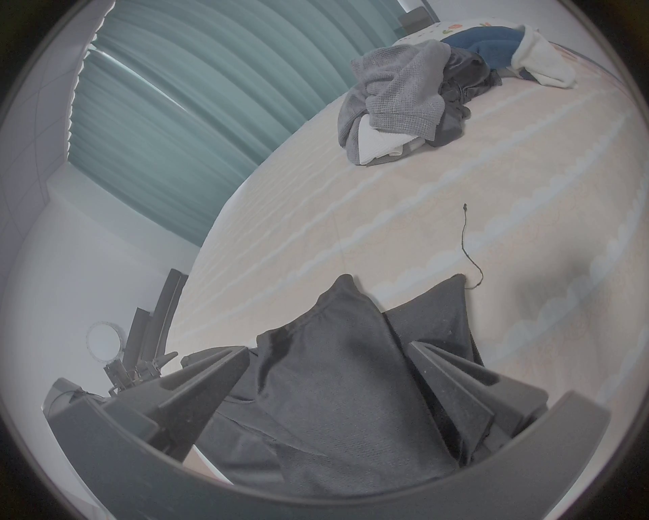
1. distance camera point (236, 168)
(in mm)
1391 millimetres
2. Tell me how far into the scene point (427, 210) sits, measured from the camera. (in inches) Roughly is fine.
6 inches
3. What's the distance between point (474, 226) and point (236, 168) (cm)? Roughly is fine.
178 centimetres
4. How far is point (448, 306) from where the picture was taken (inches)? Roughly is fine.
4 inches
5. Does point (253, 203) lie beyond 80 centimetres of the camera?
no
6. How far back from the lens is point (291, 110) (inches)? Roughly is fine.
41 inches
